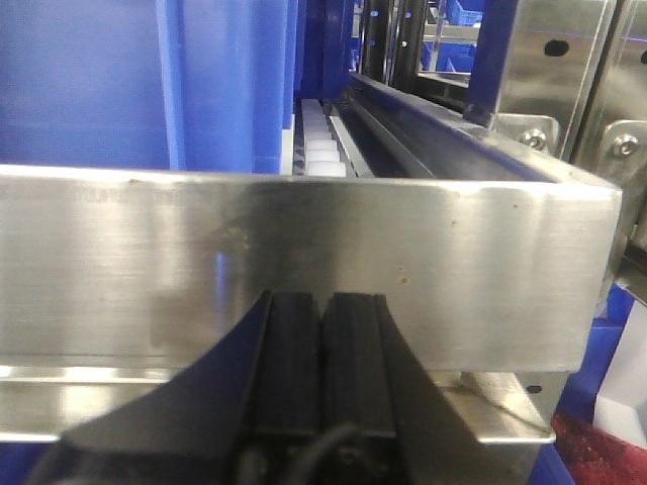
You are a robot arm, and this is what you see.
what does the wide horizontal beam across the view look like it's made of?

Bare metal, probably steel

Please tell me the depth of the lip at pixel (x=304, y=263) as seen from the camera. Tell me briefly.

Roughly 150 millimetres.

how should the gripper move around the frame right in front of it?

Slowly, avoid bumping the rigid edges

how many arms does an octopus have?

Eight

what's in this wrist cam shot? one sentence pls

A close-up of a shiny metal frame or rail structure with blue panels behind it, a row of white rollers running back through the middle, and dark gripper fingers at the bottom.

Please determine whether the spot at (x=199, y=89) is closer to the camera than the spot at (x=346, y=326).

Nope.

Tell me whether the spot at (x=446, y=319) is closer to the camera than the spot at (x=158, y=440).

Nope.

